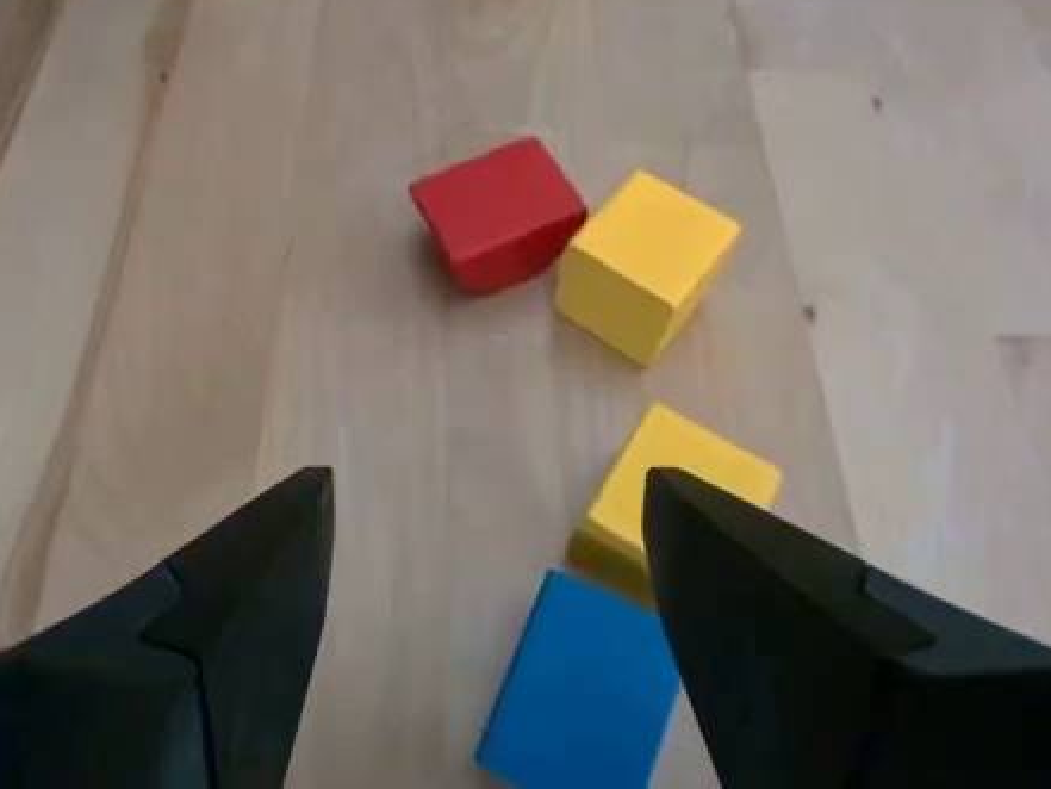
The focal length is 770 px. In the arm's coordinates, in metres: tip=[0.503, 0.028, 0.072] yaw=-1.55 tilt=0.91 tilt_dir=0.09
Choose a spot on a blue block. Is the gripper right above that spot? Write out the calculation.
Blue block: at (582, 682)
Spot straight below the gripper: (490, 619)
Error right in the picture: about 0.016 m
Error up in the picture: about -0.016 m
Picture right, in the arm's axes = (cos(yaw), sin(yaw)) = (cos(-1.55), sin(-1.55)) = (0.021, -1.000)
Picture up, in the arm's axes = (-sin(yaw), cos(yaw)) = (1.000, 0.021)
Move = error right * picture right + error up * picture up = 0.016 * (0.021, -1.000) + (-0.016) * (1.000, 0.021) = (-0.016, -0.016) m
New position = tip + move = (0.503, 0.028) + (-0.016, -0.016) = (0.487, 0.012) m
Distance to move = sqrt((-0.016)^2 + (-0.016)^2) = 0.023 m
Lined up (within 0.02 m)? 0.023 >= 0.02, so no
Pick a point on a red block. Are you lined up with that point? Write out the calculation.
Red block: at (496, 213)
Spot straight below the gripper: (490, 619)
Error right in the picture: about 0.006 m
Error up in the picture: about 0.095 m
Picture right, in the arm's axes = (cos(yaw), sin(yaw)) = (cos(-1.55), sin(-1.55)) = (0.021, -1.000)
Picture up, in the arm's axes = (-sin(yaw), cos(yaw)) = (1.000, 0.021)
Move = error right * picture right + error up * picture up = 0.006 * (0.021, -1.000) + 0.095 * (1.000, 0.021) = (0.095, -0.004) m
New position = tip + move = (0.503, 0.028) + (0.095, -0.004) = (0.598, 0.024) m
Distance to move = sqrt(0.095^2 + (-0.004)^2) = 0.095 m
Lined up (within 0.02 m)? 0.095 >= 0.02, so no
